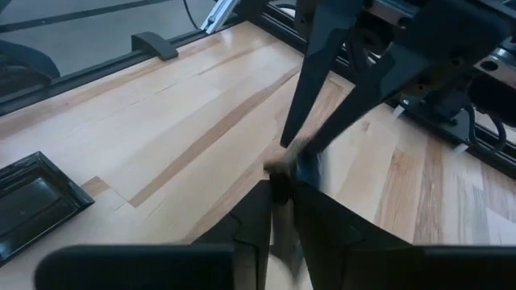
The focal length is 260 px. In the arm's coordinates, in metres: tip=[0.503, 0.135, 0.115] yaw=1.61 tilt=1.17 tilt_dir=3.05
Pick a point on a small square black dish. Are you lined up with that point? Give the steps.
Small square black dish: at (43, 198)
Going straight down, the gripper lands at: (284, 190)
Offset right in the picture: about -0.137 m
Offset up in the picture: about 0.039 m, ignoring height (the point only appears below the landing spot because of the viewpoint)
Picture right, in the arm's axes = (cos(yaw), sin(yaw)) = (cos(1.61), sin(1.61)) = (-0.039, 0.999)
Picture up, in the arm's axes = (-sin(yaw), cos(yaw)) = (-0.999, -0.039)
Move = offset right * picture right + offset up * picture up = -0.137 * (-0.039, 0.999) + 0.039 * (-0.999, -0.039) = (-0.034, -0.138) m
New position = tip + move = (0.503, 0.135) + (-0.034, -0.138) = (0.469, -0.003) m
Length of the move = sqrt((-0.034)^2 + (-0.138)^2) = 0.142 m
Lined up (within 0.02 m)? 0.142 >= 0.02, so no
